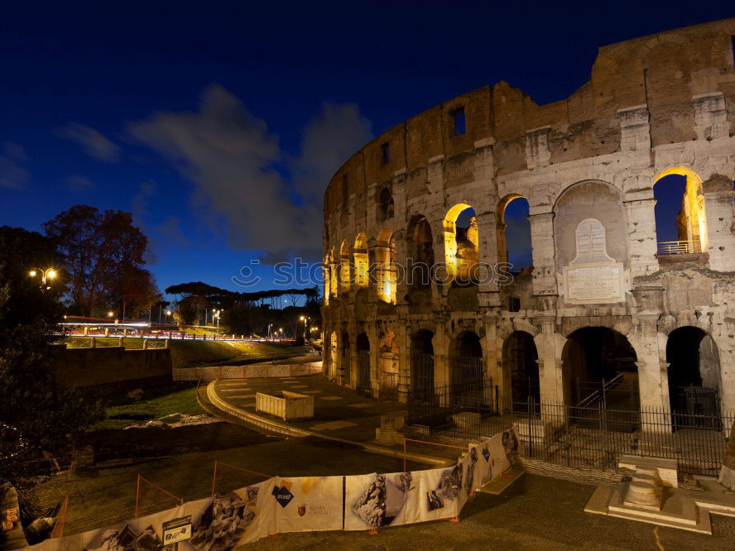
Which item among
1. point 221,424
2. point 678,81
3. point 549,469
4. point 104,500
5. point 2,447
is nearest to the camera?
point 2,447

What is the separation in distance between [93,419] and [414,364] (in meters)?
15.8

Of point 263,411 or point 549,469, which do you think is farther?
point 263,411

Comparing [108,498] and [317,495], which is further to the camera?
[108,498]

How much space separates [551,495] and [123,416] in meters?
21.8

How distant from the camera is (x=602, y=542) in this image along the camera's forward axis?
25.7ft

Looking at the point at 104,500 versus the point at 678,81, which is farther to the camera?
the point at 678,81

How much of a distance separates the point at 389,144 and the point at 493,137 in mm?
6785

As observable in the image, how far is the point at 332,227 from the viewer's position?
31407mm

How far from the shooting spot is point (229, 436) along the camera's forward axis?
17.1m

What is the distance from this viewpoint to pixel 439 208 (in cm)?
2099

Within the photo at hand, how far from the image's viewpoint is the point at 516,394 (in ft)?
64.2

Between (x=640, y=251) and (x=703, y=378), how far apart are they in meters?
8.09

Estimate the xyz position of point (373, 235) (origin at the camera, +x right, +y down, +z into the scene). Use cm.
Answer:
(38, -232, 2528)

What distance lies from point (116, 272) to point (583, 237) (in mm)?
42114

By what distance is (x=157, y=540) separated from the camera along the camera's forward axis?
646cm

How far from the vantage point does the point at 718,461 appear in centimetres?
1195

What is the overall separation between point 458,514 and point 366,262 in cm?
1909

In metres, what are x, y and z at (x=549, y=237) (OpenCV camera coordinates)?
(7.25, -1.54, 17.35)

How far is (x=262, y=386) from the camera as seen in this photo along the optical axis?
28.9 metres

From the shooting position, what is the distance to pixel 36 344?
7.94 m

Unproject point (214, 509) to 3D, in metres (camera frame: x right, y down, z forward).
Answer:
(-2.49, 3.82, 7.18)

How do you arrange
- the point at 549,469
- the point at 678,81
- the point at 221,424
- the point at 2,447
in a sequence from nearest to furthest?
the point at 2,447 → the point at 549,469 → the point at 678,81 → the point at 221,424
